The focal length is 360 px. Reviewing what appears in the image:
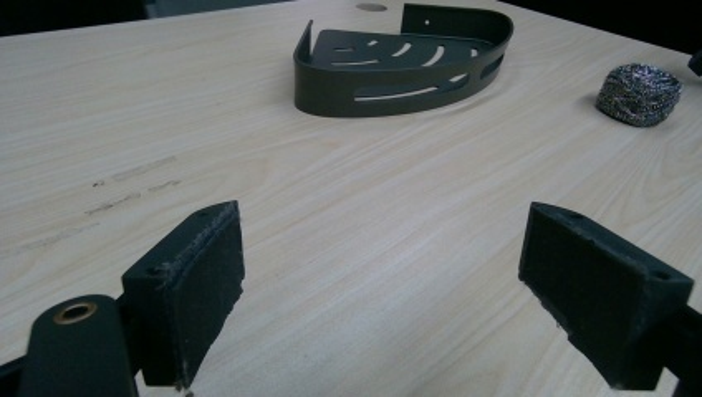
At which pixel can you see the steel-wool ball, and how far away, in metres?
(638, 81), 0.311 metres

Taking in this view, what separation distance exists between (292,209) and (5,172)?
0.186m

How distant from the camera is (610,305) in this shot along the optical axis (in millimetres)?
70

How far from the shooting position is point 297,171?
24.6 centimetres

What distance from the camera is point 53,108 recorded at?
286mm

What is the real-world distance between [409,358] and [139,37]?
0.443 m

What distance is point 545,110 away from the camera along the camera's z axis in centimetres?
33.7

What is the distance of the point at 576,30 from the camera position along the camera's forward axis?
0.521 m

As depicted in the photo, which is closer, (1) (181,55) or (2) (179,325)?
(2) (179,325)

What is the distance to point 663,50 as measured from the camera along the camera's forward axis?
481 millimetres

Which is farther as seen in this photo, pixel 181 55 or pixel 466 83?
pixel 181 55

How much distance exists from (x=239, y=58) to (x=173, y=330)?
367mm

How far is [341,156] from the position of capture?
262mm

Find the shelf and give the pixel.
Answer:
(398, 63)

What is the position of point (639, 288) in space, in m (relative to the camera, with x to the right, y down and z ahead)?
(0.052, 0.016, 0.064)

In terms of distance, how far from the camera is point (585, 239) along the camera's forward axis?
0.076m

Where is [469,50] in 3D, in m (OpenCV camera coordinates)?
(0.144, -0.181, 0.435)

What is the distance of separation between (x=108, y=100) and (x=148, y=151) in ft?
0.306

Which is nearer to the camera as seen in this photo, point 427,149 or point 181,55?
point 427,149
